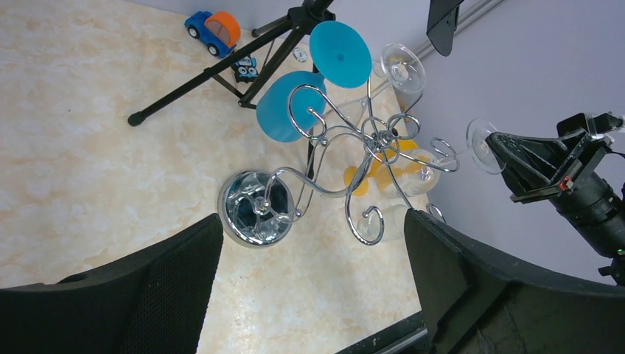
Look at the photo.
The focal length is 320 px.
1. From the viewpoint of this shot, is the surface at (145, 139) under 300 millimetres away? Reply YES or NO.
NO
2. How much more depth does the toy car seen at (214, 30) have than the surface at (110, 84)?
98 millimetres
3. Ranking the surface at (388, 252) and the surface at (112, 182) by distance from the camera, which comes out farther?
the surface at (388, 252)
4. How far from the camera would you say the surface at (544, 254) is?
750 millimetres
